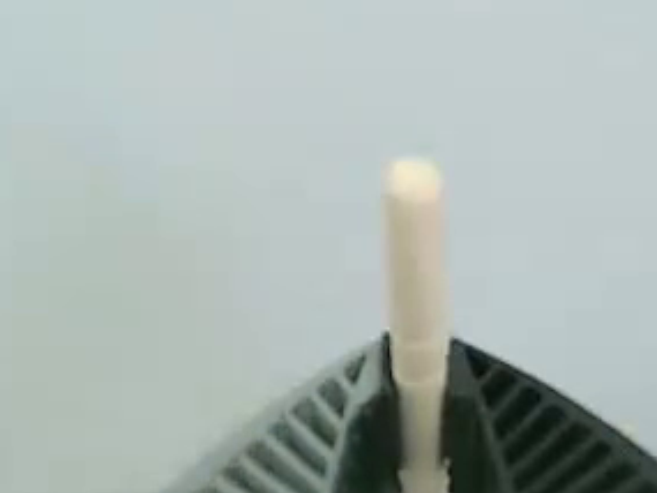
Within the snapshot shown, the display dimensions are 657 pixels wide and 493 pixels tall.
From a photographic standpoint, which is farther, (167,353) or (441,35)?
(167,353)

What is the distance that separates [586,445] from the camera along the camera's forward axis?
10.5 centimetres

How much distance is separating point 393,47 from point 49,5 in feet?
0.417

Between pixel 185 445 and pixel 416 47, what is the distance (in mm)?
222

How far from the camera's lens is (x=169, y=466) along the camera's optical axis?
1.694 feet

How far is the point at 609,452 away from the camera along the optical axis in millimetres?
104

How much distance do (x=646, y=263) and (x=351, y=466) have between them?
46.7 centimetres

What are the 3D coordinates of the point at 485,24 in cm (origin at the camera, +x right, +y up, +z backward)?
(6.3, 9.1, -41.8)

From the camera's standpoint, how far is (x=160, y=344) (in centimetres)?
46.7

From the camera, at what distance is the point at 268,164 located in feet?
1.398

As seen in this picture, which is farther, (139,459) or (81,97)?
(139,459)

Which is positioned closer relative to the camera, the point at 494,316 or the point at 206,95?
the point at 206,95

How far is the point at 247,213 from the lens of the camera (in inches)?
17.25

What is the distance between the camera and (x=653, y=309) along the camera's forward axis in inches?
22.42

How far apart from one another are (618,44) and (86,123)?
0.225m

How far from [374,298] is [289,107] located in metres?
0.120

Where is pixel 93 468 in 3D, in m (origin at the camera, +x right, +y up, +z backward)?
(-0.104, -0.100, -0.500)

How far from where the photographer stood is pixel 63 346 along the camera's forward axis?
1.476 ft

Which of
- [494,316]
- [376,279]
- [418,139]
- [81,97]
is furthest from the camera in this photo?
[494,316]

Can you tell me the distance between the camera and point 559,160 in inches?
18.84

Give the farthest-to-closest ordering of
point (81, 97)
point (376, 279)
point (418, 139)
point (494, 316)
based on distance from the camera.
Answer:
point (494, 316)
point (376, 279)
point (418, 139)
point (81, 97)

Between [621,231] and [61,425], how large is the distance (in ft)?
0.918

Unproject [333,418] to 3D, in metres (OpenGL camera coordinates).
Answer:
(0.001, -0.018, -0.114)
